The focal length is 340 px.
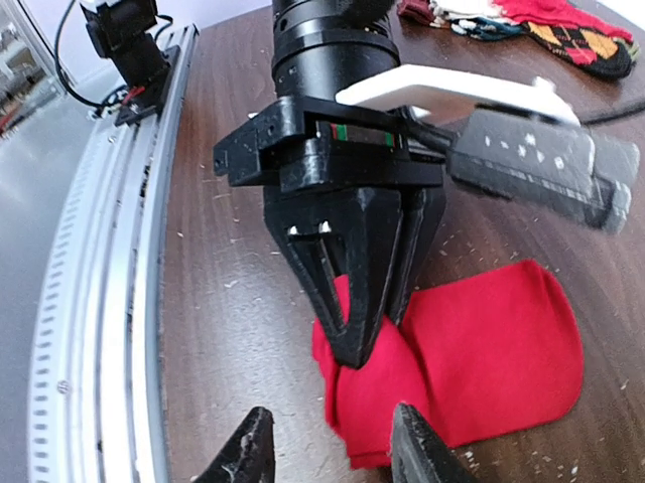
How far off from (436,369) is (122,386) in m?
0.185

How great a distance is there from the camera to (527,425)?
0.124 metres

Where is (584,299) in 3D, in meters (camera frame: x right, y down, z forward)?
(0.144, 0.034, 0.153)

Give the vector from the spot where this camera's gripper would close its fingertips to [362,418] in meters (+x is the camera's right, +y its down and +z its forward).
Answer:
(0.012, 0.016, 0.029)

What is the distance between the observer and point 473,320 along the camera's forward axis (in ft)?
0.513

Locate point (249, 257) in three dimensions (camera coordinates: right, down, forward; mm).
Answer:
(-49, 11, 212)

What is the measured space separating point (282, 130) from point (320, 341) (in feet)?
0.340

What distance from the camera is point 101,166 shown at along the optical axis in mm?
314

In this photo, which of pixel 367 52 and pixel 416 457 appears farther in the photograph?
pixel 367 52

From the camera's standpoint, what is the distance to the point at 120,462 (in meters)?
0.148

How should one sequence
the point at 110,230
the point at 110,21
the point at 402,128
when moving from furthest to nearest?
1. the point at 110,21
2. the point at 110,230
3. the point at 402,128

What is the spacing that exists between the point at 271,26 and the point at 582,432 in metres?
0.548

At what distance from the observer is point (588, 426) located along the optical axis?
0.118 metres

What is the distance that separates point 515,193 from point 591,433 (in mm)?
142

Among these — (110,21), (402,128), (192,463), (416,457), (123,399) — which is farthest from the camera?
(110,21)

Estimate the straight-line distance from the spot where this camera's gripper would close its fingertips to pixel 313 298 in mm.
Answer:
64

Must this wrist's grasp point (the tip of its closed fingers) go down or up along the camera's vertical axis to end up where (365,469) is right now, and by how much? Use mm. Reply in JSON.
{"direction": "down", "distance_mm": 53}

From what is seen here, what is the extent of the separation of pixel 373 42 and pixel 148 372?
0.214 m

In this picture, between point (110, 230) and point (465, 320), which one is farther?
point (110, 230)

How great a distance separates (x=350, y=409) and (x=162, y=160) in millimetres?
271

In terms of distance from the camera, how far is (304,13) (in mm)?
124

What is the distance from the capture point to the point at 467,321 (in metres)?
0.156

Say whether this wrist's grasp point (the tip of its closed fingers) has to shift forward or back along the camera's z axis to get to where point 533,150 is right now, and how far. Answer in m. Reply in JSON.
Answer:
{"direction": "back", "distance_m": 0.021}

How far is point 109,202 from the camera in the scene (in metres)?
0.274

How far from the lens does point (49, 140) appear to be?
408 mm

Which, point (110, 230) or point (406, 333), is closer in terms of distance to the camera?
point (406, 333)

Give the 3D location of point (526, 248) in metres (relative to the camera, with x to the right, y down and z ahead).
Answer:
(0.117, 0.005, 0.178)
